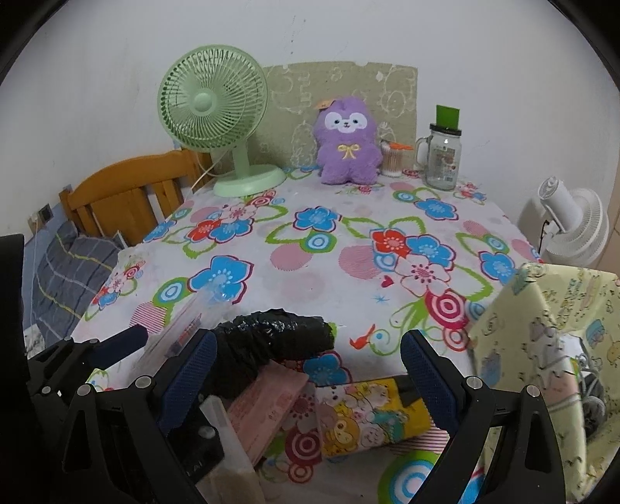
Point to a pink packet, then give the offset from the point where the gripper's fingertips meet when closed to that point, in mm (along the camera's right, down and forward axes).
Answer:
(267, 403), offset (-30, 62, 20)

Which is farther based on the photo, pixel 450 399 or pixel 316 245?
pixel 316 245

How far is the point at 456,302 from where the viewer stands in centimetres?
21.5

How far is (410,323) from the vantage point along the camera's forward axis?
0.204 metres

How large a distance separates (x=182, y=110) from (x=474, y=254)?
52.2cm

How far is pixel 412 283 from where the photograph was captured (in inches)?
9.59

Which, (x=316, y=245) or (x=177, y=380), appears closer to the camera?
(x=177, y=380)

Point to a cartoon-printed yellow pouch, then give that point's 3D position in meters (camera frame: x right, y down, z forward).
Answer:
(368,415), at (0.038, 0.094, 0.126)

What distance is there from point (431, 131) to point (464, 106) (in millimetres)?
192

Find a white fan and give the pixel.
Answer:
[574, 221]

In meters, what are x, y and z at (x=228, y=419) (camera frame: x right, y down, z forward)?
(-0.054, 0.102, 0.129)

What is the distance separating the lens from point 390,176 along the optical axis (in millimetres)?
502

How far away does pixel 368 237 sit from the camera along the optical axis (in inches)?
12.39

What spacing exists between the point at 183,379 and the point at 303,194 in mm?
411

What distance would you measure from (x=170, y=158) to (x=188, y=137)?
10.95 inches

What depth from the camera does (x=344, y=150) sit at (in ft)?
1.424

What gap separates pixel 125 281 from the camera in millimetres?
282

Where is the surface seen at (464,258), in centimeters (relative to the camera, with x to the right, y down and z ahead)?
(20.6, -1.1, 26.8)

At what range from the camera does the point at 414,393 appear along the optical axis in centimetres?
13.3

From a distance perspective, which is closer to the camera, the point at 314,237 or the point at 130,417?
the point at 130,417

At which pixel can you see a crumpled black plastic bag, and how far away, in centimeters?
(271,341), 16.4 centimeters
